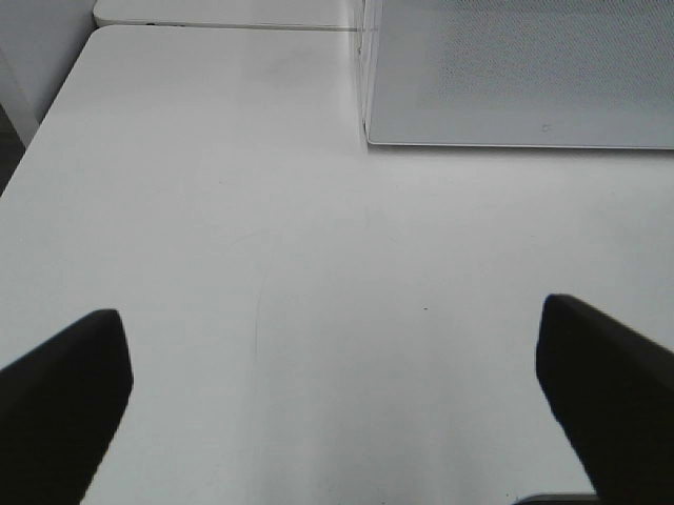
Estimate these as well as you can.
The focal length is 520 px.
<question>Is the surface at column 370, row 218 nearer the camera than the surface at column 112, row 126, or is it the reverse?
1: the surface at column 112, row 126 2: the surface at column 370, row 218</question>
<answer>2</answer>
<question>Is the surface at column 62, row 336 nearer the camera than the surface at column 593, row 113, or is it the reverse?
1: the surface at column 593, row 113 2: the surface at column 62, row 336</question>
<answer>2</answer>
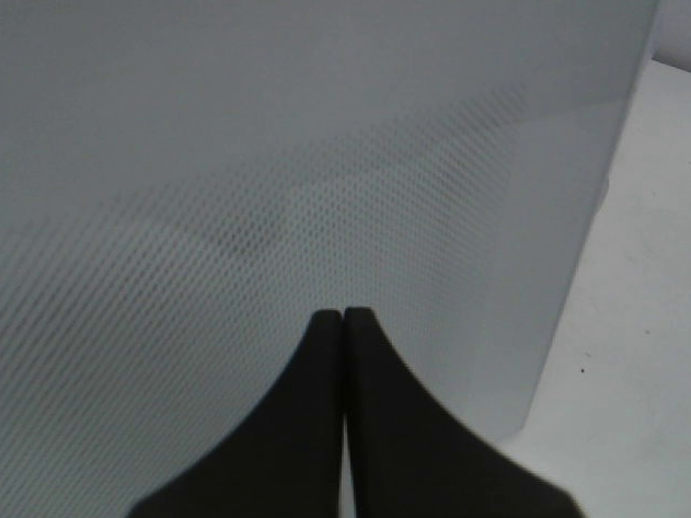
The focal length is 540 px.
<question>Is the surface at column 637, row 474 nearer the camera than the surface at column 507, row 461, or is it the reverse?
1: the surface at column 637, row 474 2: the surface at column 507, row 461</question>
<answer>2</answer>
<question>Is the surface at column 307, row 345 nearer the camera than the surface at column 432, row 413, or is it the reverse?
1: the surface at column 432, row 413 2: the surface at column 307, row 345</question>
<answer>1</answer>
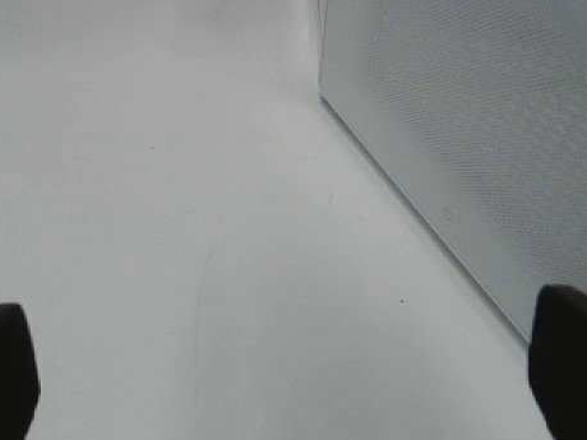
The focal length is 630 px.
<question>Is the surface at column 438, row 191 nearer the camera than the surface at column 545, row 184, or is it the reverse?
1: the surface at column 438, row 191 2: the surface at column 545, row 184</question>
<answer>2</answer>
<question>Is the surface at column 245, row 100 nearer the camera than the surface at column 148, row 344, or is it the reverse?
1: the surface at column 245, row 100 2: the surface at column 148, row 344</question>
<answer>2</answer>
